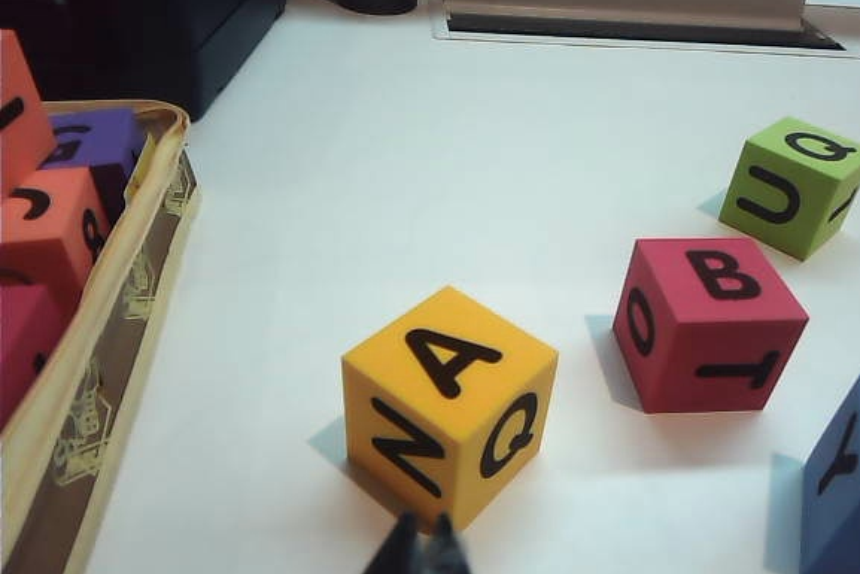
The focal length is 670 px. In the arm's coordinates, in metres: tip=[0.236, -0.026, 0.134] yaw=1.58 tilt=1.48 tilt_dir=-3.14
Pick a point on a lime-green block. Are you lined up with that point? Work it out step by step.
Lime-green block: pixel (793, 184)
Going straight down, the gripper lands: below the picture
Error right in the picture ≈ 0.165 m
Error up in the picture ≈ 0.255 m
Picture right, in the arm's axes = (cos(yaw), sin(yaw)) = (cos(1.58), sin(1.58)) = (-0.009, 1.000)
Picture up, in the arm's axes = (-sin(yaw), cos(yaw)) = (-1.000, -0.009)
Move = error right × picture right + error up × picture up = 0.165 × (-0.009, 1.000) + 0.255 × (-1.000, -0.009) = (-0.256, 0.163) m
Goal = tip + move = (0.236, -0.026) + (-0.256, 0.163) = (-0.020, 0.137) m
Distance to move = √((-0.256)² + 0.163²) = 0.303 m
Lined up (within 0.02 m)? 0.303 ≥ 0.02, so no
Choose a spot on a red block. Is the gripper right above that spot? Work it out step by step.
Red block: pixel (708, 322)
Going straight down, the gripper lands: below the picture
Error right in the picture ≈ 0.088 m
Error up in the picture ≈ 0.130 m
Picture right, in the arm's axes = (cos(yaw), sin(yaw)) = (cos(1.58), sin(1.58)) = (-0.009, 1.000)
Picture up, in the arm's axes = (-sin(yaw), cos(yaw)) = (-1.000, -0.009)
Move = error right × picture right + error up × picture up = 0.088 × (-0.009, 1.000) + 0.130 × (-1.000, -0.009) = (-0.131, 0.087) m
Goal = tip + move = (0.236, -0.026) + (-0.131, 0.087) = (0.105, 0.061) m
Distance to move = √((-0.131)² + 0.087²) = 0.157 m
Lined up (within 0.02 m)? 0.157 ≥ 0.02, so no
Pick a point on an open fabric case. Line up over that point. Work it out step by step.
Open fabric case: pixel (90, 342)
Going straight down, the gripper lands: below the picture
Error right in the picture ≈ -0.112 m
Error up in the picture ≈ 0.102 m
Picture right, in the arm's axes = (cos(yaw), sin(yaw)) = (cos(1.58), sin(1.58)) = (-0.009, 1.000)
Picture up, in the arm's axes = (-sin(yaw), cos(yaw)) = (-1.000, -0.009)
Move = error right × picture right + error up × picture up = -0.112 × (-0.009, 1.000) + 0.102 × (-1.000, -0.009) = (-0.101, -0.113) m
Goal = tip + move = (0.236, -0.026) + (-0.101, -0.113) = (0.135, -0.139) m
Distance to move = √((-0.101)² + (-0.113)²) = 0.152 m
Lined up already (within 0.02 m)? 0.152 ≥ 0.02, so no
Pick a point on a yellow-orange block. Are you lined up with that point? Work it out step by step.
Yellow-orange block: pixel (449, 403)
Going straight down, the gripper lands: below the picture
Error right in the picture ≈ 0.000 m
Error up in the picture ≈ 0.084 m
Picture right, in the arm's axes = (cos(yaw), sin(yaw)) = (cos(1.58), sin(1.58)) = (-0.009, 1.000)
Picture up, in the arm's axes = (-sin(yaw), cos(yaw)) = (-1.000, -0.009)
Move = error right × picture right + error up × picture up = 0.000 × (-0.009, 1.000) + 0.084 × (-1.000, -0.009) = (-0.084, -0.001) m
Goal = tip + move = (0.236, -0.026) + (-0.084, -0.001) = (0.152, -0.027) m
Distance to move = √((-0.084)² + (-0.001)²) = 0.084 m
Lined up (within 0.02 m)? 0.084 ≥ 0.02, so no
